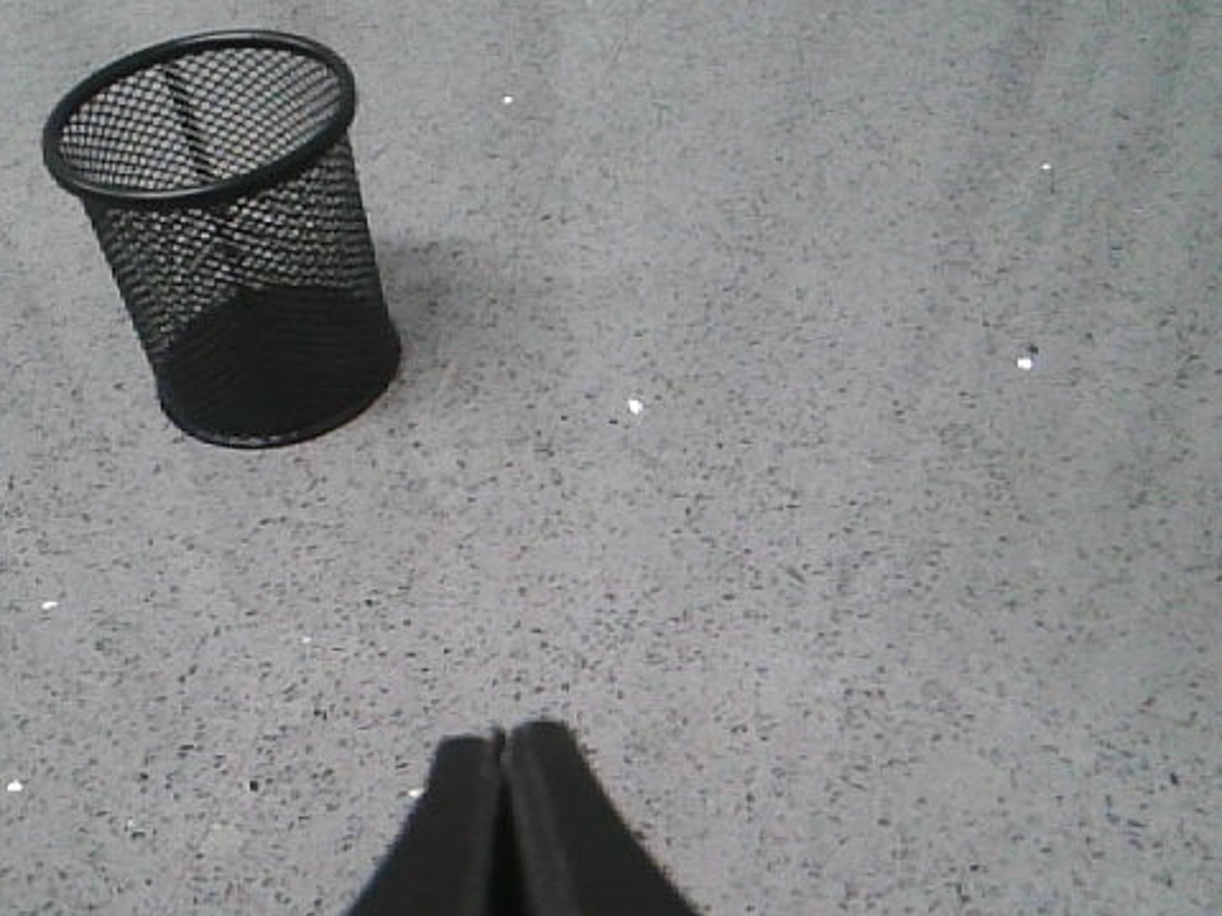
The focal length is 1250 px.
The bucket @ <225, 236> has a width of 7.4 cm.
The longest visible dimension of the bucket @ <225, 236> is 12.4 cm.
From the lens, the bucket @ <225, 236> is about 33.5 cm away.
